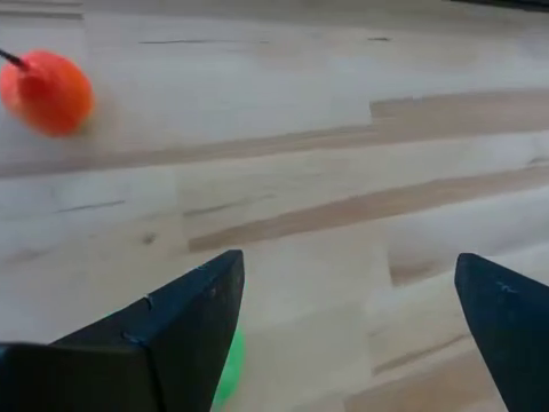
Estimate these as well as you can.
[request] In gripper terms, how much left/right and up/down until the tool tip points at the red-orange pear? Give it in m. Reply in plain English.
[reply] The gripper is lined up with the red-orange pear once it moves 0.109 m left and 0.052 m up.
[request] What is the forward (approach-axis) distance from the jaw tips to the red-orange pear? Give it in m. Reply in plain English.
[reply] Counting only the direction the gripper points, the red-orange pear is ahead of the jaw tips by 0.044 m.
